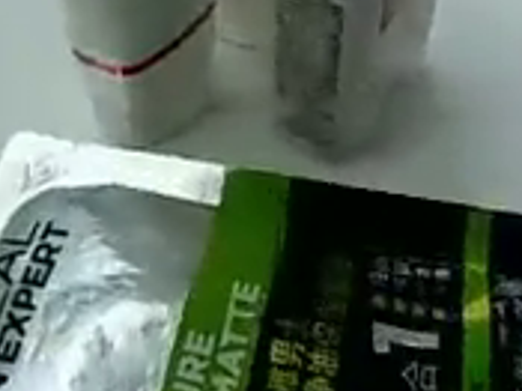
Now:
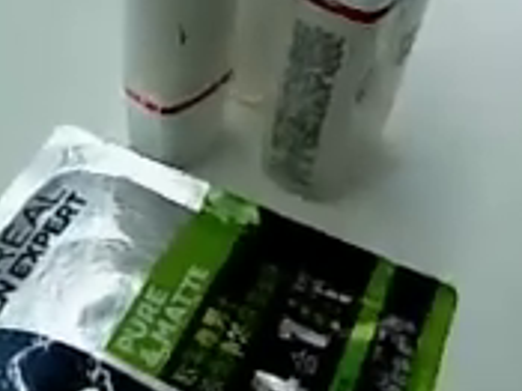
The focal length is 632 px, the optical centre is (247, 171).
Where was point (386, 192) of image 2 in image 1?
[443, 128]
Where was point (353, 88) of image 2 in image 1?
[374, 4]
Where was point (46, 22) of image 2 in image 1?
out of view
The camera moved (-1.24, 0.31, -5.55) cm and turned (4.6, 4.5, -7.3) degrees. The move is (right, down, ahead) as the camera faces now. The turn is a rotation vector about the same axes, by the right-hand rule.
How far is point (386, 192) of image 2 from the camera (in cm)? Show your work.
Same point in image 1: (443, 128)
Lens distortion: too large to triangulate
Depth by eye ≈ 24.6 cm
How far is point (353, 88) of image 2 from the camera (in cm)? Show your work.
Same point in image 1: (374, 4)
Lens distortion: too large to triangulate
Depth by eye ≈ 20.0 cm
